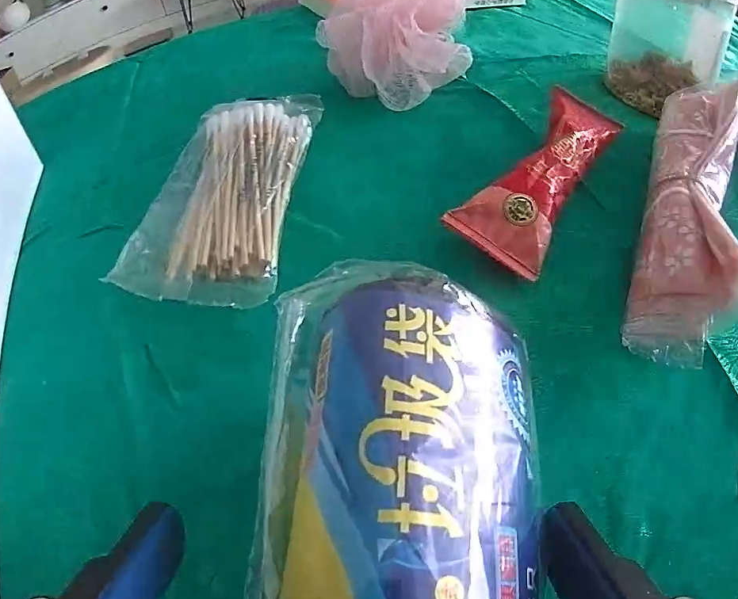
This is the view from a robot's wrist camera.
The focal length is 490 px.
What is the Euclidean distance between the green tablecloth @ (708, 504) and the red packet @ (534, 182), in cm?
13.9 centimetres.
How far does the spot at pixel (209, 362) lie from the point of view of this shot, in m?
0.175 metres.
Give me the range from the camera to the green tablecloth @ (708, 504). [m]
0.123 metres.
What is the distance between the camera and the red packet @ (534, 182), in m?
0.191 metres.
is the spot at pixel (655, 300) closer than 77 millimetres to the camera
No.
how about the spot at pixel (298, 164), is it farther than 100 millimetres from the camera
Yes.
